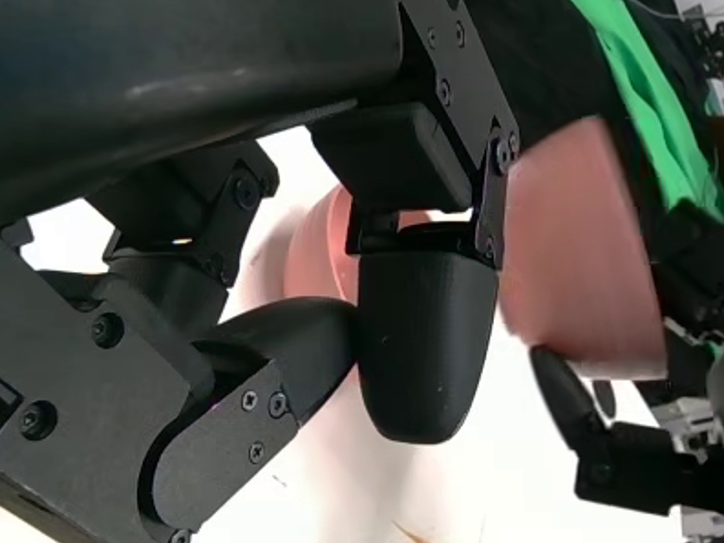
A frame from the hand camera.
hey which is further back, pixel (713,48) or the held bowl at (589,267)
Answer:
pixel (713,48)
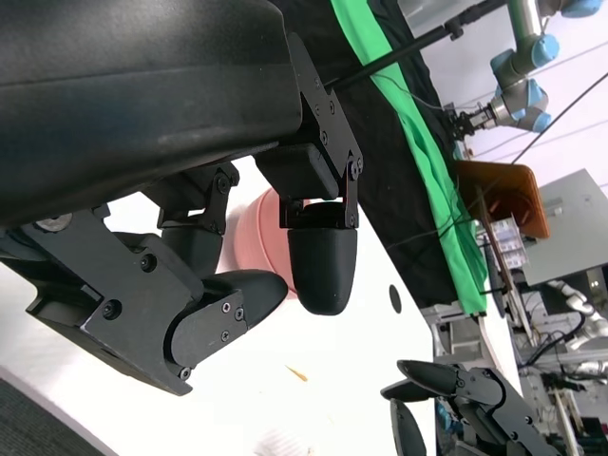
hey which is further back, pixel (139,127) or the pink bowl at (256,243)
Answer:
the pink bowl at (256,243)
